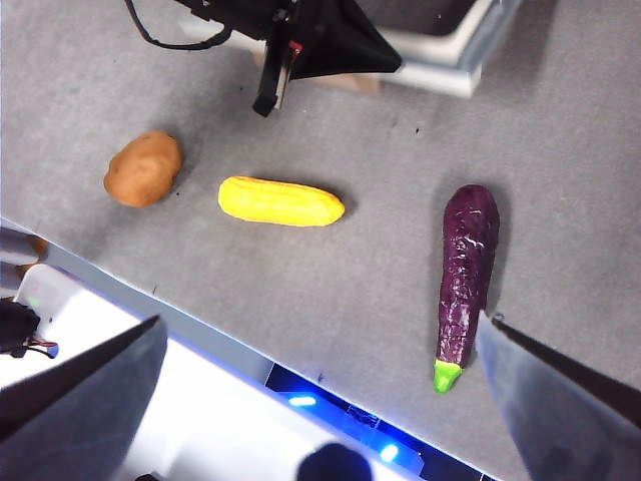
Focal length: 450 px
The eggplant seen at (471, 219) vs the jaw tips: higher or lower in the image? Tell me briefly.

The eggplant seen at (471, 219) is higher in the image.

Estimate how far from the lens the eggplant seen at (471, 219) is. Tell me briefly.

It's 0.355 meters away.

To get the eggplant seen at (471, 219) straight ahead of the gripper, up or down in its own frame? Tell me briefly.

It's down.

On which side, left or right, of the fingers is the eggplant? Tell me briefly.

Right, no doubt.

